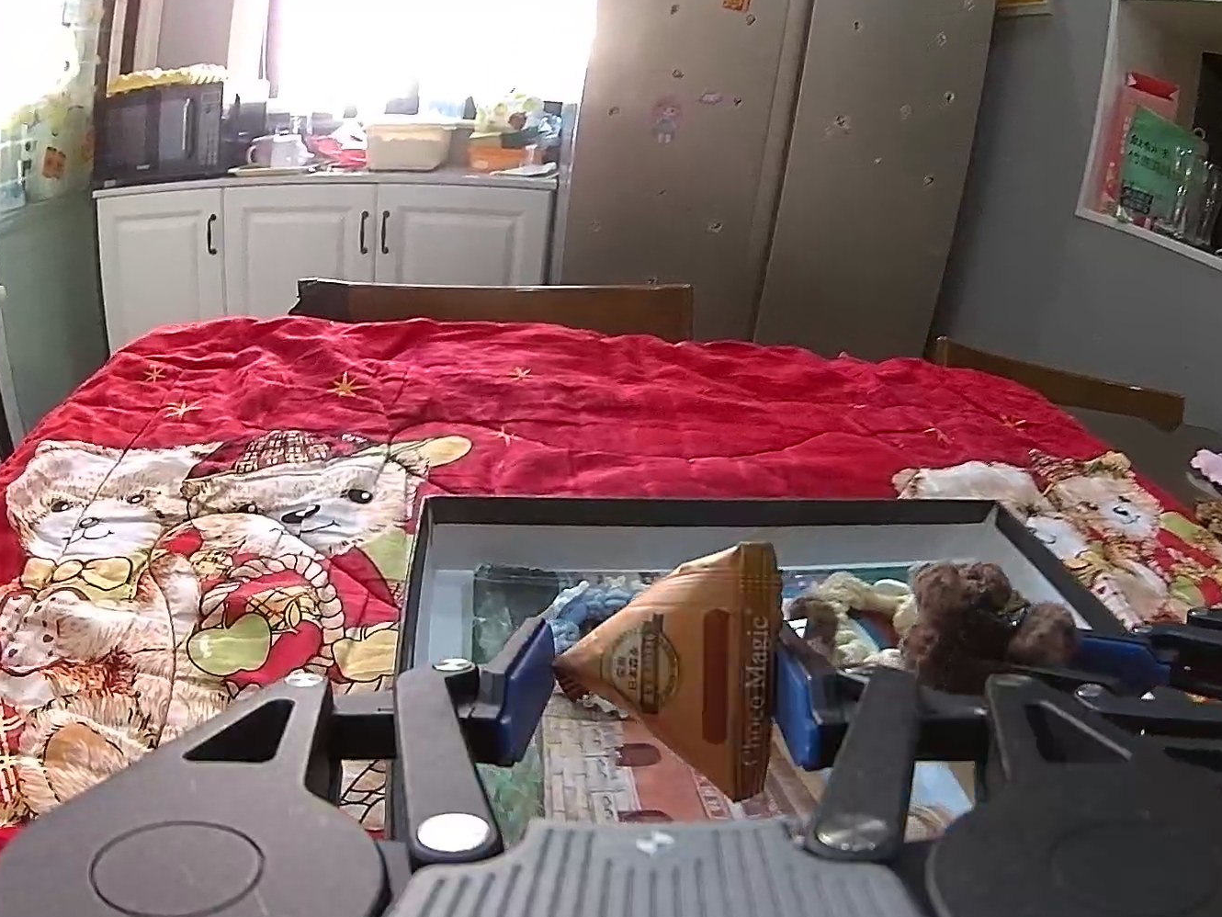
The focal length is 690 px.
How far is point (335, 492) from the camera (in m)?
0.34
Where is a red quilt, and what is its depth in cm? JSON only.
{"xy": [198, 531], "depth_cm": 29.8}
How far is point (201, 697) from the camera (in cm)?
21.4
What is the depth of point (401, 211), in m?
1.57
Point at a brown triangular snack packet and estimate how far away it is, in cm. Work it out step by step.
Location: (683, 656)
Edge pixels: (653, 733), (772, 547)
Span in pixels = √((772 - 653)² + (733 - 547)²) = 221 px
Actual span ≈ 4.8 cm
Depth = focal length · actual span / span in pixels = 690 · 4.8 / 221 = 15.0 cm
